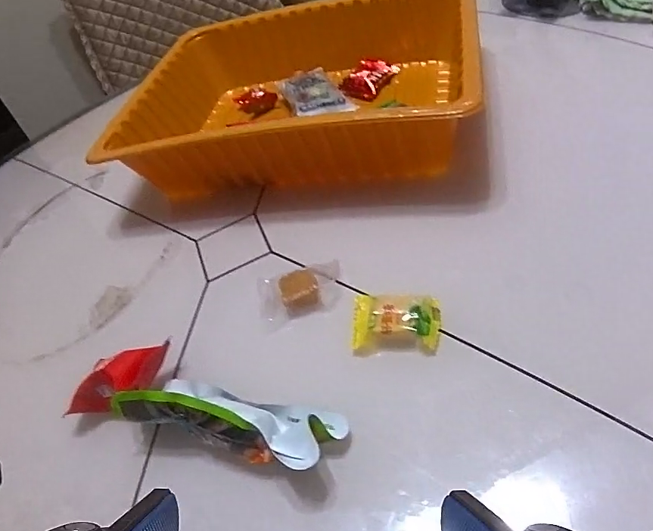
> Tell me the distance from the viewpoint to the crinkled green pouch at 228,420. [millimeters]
243
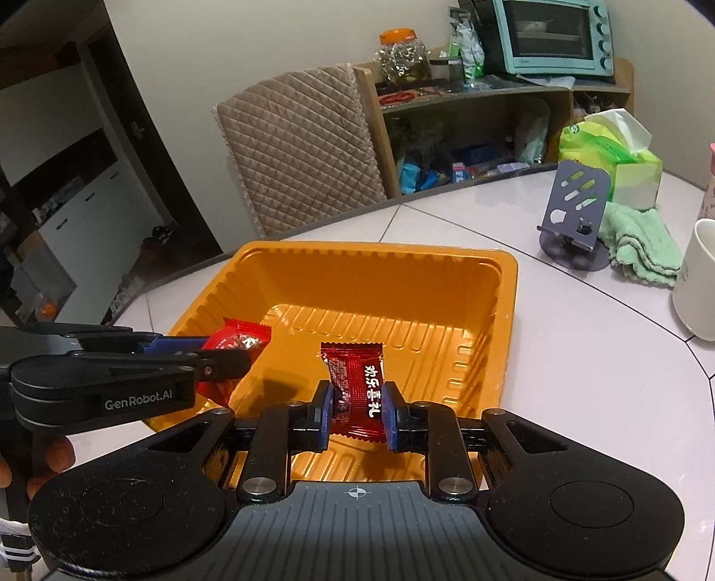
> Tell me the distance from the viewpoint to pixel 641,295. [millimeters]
238
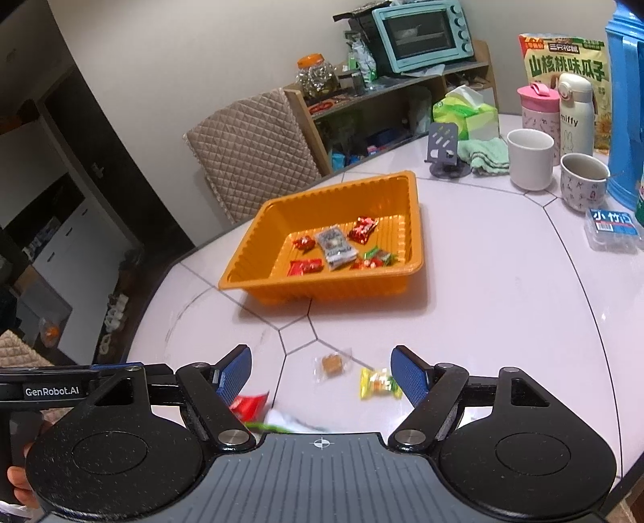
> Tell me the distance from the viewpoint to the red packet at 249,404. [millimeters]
302
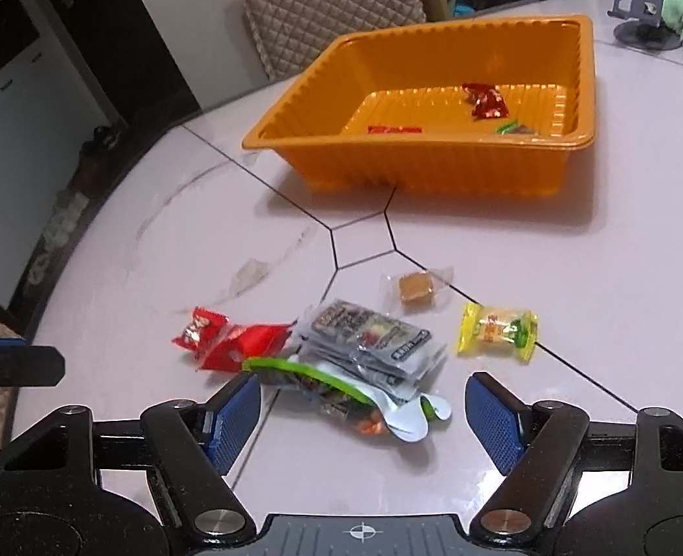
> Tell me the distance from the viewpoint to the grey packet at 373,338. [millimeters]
271
